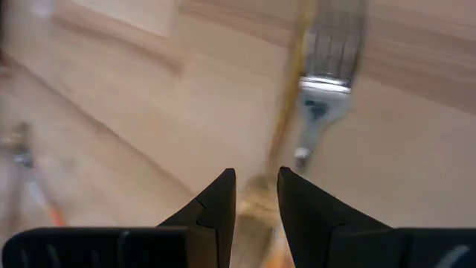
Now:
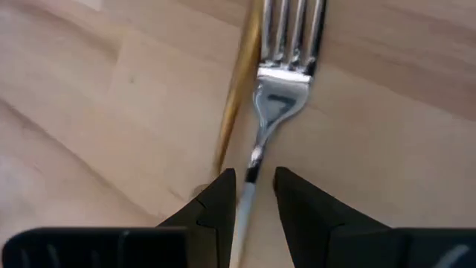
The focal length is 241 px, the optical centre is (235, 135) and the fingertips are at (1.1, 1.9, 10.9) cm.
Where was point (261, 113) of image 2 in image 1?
[306, 118]
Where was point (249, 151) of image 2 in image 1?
[296, 148]
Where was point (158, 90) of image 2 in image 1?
[217, 101]
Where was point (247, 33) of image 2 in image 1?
[294, 53]
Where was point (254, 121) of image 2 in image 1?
[301, 124]
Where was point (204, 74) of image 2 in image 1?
[257, 86]
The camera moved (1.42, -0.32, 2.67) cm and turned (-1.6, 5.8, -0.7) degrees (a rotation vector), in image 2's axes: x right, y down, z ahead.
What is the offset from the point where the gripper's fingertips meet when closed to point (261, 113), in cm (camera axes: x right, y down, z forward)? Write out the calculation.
Match in image 1: (306, 118)
Lens distortion: small
With the camera's turn undone = (306, 118) rotated by (1.6, -5.8, 0.7) degrees = (281, 112)
Parallax in x = 281 - 261 = 20 px
Pixels from centre = 281 - 235 = 46 px
Depth = (focal length · move right - pixels from centre · move ahead) / parallax = (241 · 1.42 - 46 · 2.67) / 20 = (342.22 - 122.82) / 20 = 219.4 / 20 = 11.0 cm
Right of the camera = (x - centre x) · depth / focal length = (261 - 235) · 11.0 / 241 = 1.2 cm
Down from the camera = (y - centre y) · depth / focal length = (113 - 135) · 11.0 / 241 = -1.0 cm
Offset = (right, down, depth) - fingertips = (1.2, -1.0, 11.0) - (1.1, 1.9, 10.9) = (0.1, -2.9, 0.1) cm
Would the fingertips close on that exact spot? no
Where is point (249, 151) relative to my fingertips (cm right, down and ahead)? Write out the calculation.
Match in image 1: (296, 148)
Lens distortion: small
With the camera's turn undone = (296, 148) rotated by (1.6, -5.8, 0.7) degrees = (270, 142)
Parallax in x = 270 - 249 = 21 px
Pixels from centre = 270 - 235 = 35 px
Depth = (focal length · move right - pixels from centre · move ahead) / parallax = (241 · 1.42 - 35 · 2.67) / 21 = (342.22 - 93.45) / 21 = 248.77 / 21 = 11.8 cm
Right of the camera = (x - centre x) · depth / focal length = (249 - 235) · 11.8 / 241 = 0.7 cm
Down from the camera = (y - centre y) · depth / focal length = (151 - 135) · 11.8 / 241 = 0.8 cm
Offset = (right, down, depth) - fingertips = (0.7, 0.8, 11.8) - (1.1, 1.9, 10.9) = (-0.4, -1.1, 0.9) cm
Would the fingertips close on that exact spot? maybe
